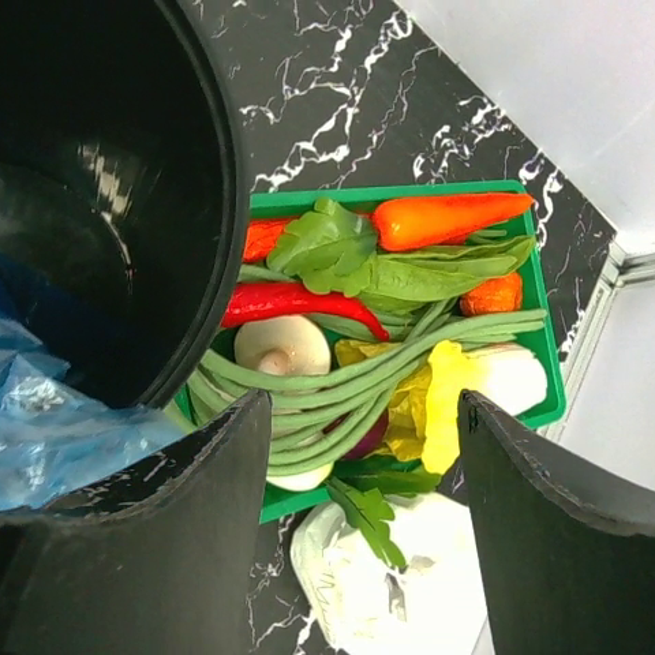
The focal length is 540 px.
What's the sideways direction that gets the gripper clear of the trash bin at pixel x=74, y=208?
=> right
If you compare how far the green tray at pixel x=268, y=205 and the small blue trash bag at pixel x=19, y=440 are from the gripper's fingertips, which one is closer?
=> the small blue trash bag
For reaching the small blue trash bag at pixel x=19, y=440, does the carrot at pixel x=411, y=224 go up or down in the picture?
=> down
Answer right or left: where is the small blue trash bag at pixel x=19, y=440 relative to the carrot at pixel x=411, y=224 in the photo?
=> left
Would getting the small blue trash bag at pixel x=19, y=440 to the trash bin at pixel x=74, y=208 involve moving it closer to the camera or farther from the camera?
=> farther
With a forward move of 20 inches, do the fingertips end up beyond where they'd be level with the carrot at pixel x=411, y=224?
=> yep
